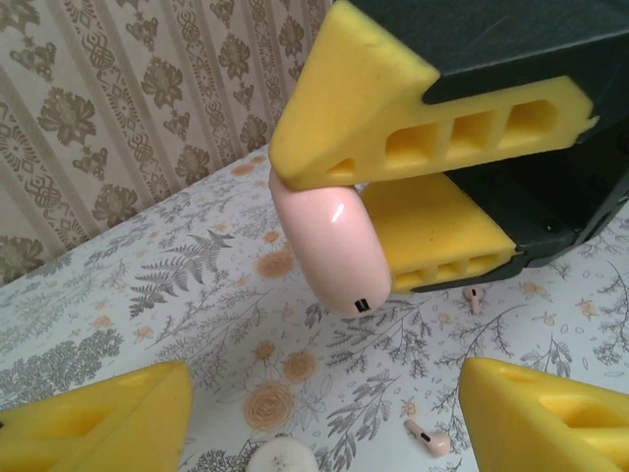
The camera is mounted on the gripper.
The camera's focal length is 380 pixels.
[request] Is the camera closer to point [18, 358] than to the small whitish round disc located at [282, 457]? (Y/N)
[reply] N
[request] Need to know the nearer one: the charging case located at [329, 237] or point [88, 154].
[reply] The charging case located at [329, 237] is nearer the lens.
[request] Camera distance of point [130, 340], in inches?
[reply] Around 15 in.
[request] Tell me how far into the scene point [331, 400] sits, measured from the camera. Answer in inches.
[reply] Its depth is about 12 in.
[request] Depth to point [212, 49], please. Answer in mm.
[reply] That's 611 mm.
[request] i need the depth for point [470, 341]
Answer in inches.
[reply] 13 in from the camera.
